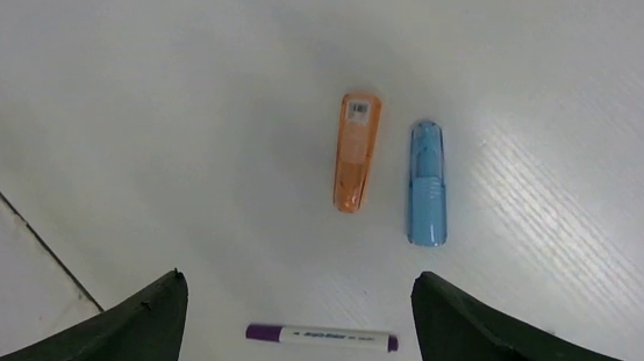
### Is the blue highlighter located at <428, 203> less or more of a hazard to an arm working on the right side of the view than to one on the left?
more

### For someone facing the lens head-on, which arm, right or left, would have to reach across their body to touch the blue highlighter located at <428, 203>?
right

